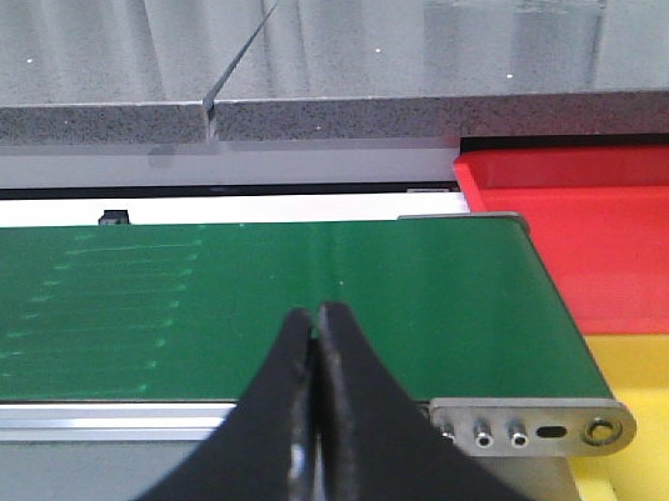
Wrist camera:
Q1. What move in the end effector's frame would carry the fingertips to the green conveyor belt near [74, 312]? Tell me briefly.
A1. It's 4.9 inches left, 3.9 inches down and 6.9 inches forward.

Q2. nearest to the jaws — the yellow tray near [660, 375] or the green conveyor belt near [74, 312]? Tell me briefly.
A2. Should be the green conveyor belt.

